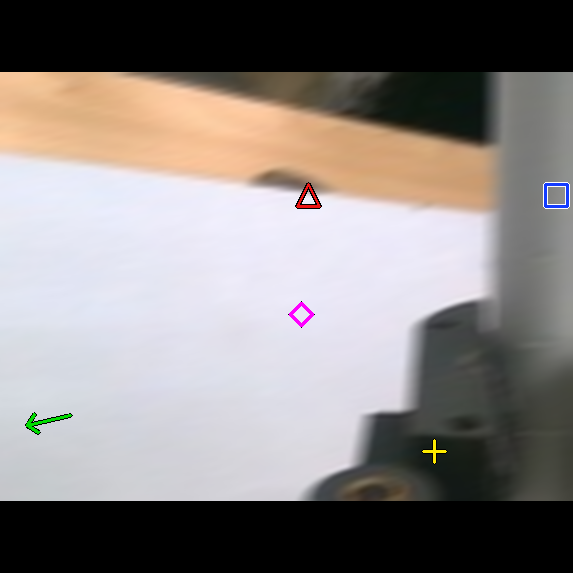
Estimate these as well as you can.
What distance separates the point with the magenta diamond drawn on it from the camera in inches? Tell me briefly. Approximately 11.6 in.
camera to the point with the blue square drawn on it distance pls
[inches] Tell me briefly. Roughly 3.5 in.
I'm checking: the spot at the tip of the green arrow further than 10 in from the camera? nope
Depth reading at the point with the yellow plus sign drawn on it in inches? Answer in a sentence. I'd say 3.0 in.
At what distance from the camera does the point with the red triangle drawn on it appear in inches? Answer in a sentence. Its depth is about 14.1 in.
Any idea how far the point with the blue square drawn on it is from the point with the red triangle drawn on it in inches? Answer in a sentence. The distance is about 10.7 in.
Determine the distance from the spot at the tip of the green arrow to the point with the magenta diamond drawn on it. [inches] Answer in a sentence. My estimate is 4.3 in.
